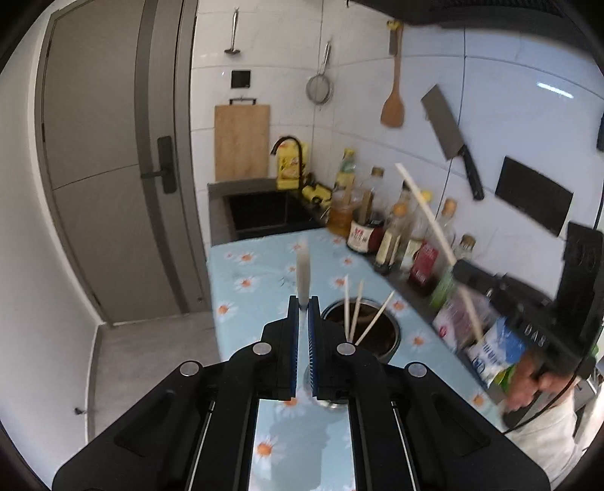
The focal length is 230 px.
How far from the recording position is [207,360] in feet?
3.915

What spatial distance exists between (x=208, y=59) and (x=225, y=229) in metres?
0.770

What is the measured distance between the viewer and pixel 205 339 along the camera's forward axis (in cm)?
131.6

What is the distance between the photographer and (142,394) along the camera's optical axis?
89.8 cm

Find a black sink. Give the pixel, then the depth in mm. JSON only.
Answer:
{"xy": [264, 212], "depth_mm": 1128}

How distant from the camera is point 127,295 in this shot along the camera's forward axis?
3.850 ft

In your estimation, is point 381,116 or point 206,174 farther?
point 206,174

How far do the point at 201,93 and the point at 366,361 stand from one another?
3.651 feet

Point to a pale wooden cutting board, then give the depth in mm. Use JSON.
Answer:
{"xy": [242, 142], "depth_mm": 975}

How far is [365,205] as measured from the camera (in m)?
0.608

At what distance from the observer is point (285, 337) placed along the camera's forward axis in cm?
9.0

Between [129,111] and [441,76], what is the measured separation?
3.878 feet

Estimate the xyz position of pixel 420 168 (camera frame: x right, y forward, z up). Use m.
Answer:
(0.319, 0.542, 0.207)

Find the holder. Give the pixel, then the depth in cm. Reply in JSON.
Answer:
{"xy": [393, 332], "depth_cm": 26.8}

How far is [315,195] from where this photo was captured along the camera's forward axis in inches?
38.89

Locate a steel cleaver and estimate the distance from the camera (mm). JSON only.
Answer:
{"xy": [446, 130], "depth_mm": 423}

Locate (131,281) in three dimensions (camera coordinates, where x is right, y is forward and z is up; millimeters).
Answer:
(-1048, 1141, -220)

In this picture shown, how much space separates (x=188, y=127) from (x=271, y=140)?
1.340ft

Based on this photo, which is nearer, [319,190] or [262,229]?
[319,190]

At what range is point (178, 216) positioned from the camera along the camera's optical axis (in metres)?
1.078

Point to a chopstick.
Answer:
(303, 274)

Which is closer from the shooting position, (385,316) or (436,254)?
(385,316)
